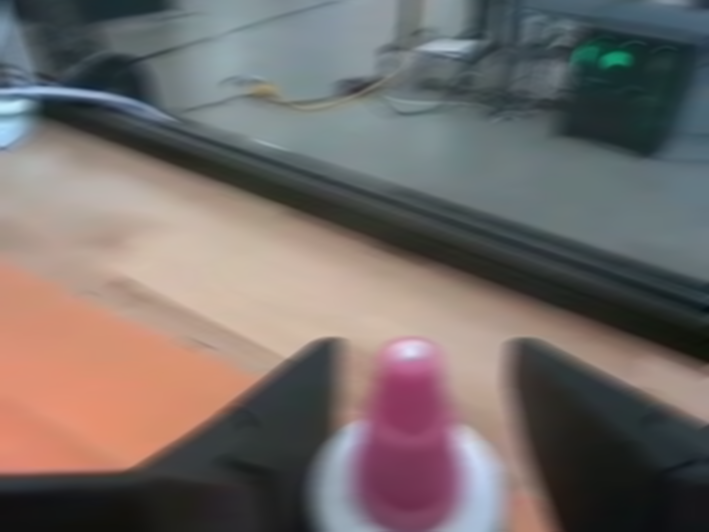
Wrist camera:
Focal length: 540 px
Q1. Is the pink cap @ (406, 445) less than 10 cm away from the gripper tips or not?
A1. Yes.

